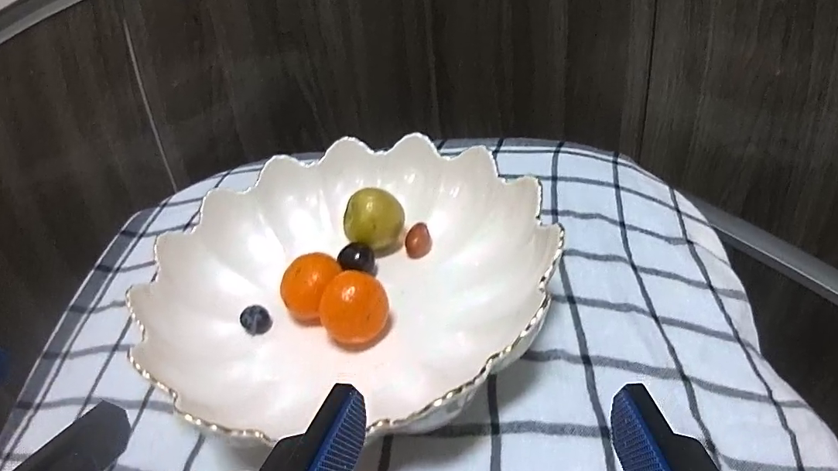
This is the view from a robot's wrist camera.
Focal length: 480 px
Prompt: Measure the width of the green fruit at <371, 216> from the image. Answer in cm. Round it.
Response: About 5 cm across.

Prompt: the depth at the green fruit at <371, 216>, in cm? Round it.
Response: The depth is 34 cm.

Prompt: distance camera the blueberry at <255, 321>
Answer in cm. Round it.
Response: I'd say 30 cm.

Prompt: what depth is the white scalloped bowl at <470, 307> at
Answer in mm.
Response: 317 mm, roughly.

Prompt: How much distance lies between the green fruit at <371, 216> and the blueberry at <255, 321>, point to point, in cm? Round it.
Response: Around 11 cm.

